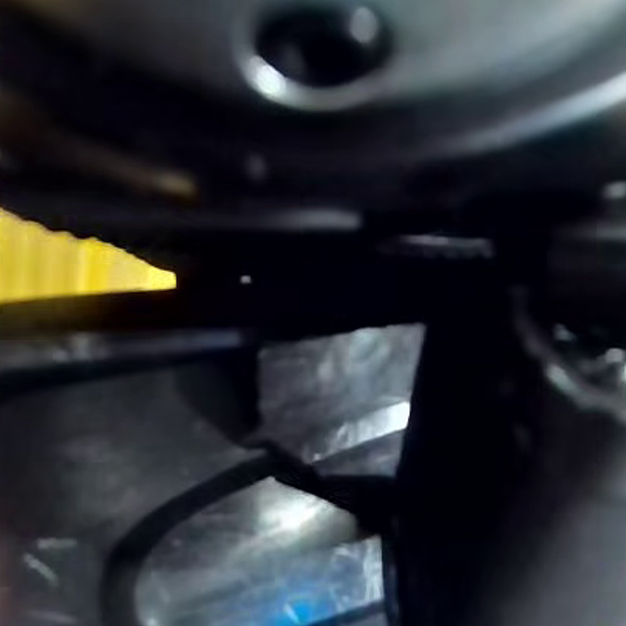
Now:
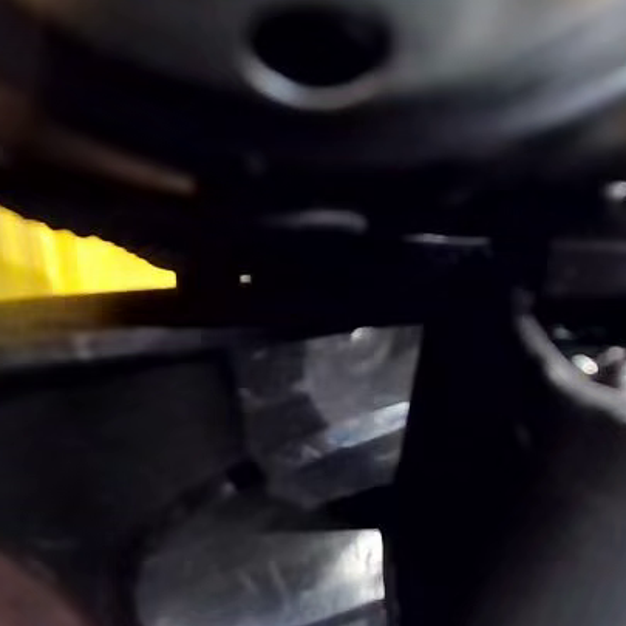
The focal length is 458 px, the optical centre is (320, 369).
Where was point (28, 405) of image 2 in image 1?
on the gripper
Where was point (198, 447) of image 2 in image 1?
on the gripper
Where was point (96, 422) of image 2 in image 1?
on the gripper
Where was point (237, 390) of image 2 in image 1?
on the gripper
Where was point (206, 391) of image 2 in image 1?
on the gripper
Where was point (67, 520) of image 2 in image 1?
on the gripper
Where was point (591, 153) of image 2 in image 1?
on the gripper
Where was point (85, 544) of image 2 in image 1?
on the gripper
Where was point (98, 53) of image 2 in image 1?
on the gripper
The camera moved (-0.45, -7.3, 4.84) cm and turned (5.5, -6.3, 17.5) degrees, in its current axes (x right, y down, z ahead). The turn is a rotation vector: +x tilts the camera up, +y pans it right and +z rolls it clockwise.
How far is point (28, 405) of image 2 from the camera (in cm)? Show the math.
Same point in image 1: it moves with the camera, so can't triangulate
Depth ~ 6.2 cm
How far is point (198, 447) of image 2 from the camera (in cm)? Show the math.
Same point in image 1: it moves with the camera, so can't triangulate
Depth ~ 7.3 cm
